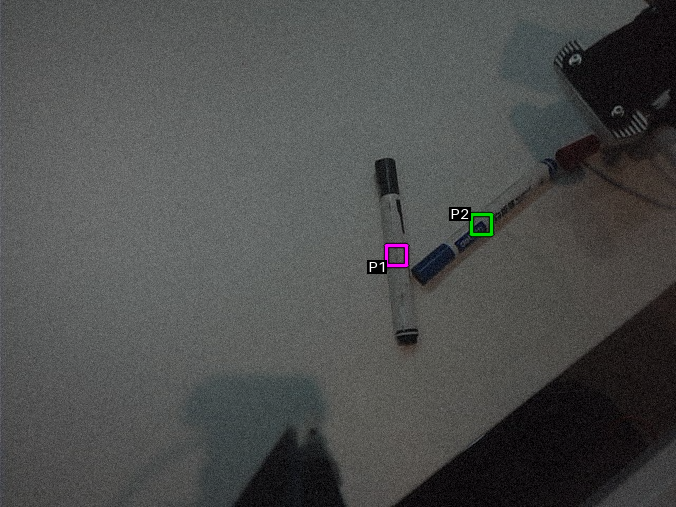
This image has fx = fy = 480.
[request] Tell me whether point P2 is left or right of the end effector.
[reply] right
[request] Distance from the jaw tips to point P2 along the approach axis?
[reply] ~260 mm
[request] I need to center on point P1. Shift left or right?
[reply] right
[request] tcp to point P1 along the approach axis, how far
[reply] ~243 mm
